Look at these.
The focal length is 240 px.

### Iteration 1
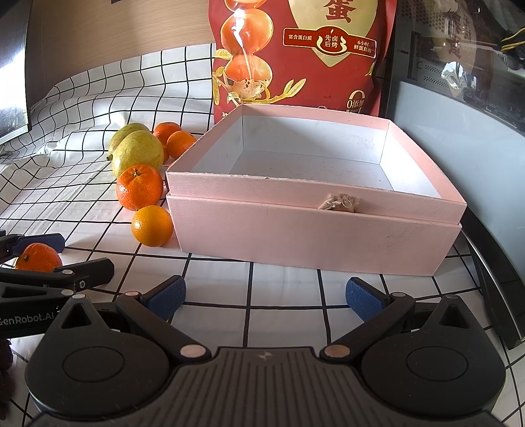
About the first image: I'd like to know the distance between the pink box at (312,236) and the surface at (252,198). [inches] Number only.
1.8
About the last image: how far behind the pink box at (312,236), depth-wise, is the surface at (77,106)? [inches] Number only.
7.5

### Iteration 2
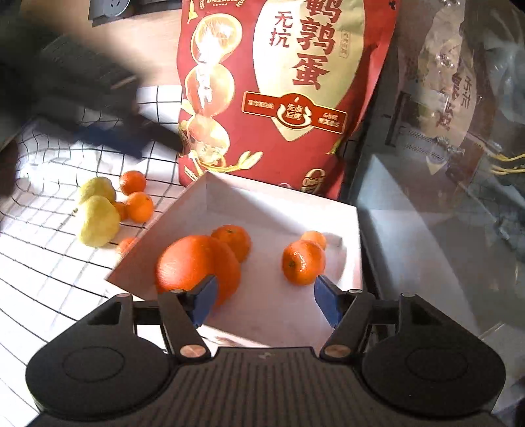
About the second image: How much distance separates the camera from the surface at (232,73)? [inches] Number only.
9.7

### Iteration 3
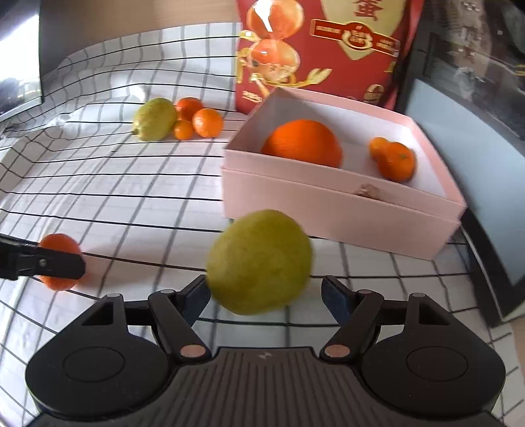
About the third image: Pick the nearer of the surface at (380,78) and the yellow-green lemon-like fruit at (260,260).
yellow-green lemon-like fruit at (260,260)
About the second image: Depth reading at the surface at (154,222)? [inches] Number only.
8.5
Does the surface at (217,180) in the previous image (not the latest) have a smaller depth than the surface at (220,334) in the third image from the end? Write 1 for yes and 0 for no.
0
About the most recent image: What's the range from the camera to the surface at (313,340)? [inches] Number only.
5.6
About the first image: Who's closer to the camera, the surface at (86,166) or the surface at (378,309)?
surface at (378,309)
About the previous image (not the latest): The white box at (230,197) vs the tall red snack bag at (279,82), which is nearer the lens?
tall red snack bag
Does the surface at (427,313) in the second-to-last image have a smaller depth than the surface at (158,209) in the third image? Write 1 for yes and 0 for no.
1
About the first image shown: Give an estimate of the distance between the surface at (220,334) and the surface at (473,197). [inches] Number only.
8.9
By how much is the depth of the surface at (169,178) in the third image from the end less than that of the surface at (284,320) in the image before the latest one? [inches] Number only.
3.3
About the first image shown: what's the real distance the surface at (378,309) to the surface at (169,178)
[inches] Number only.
5.3
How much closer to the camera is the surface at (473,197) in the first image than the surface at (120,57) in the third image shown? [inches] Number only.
7.8
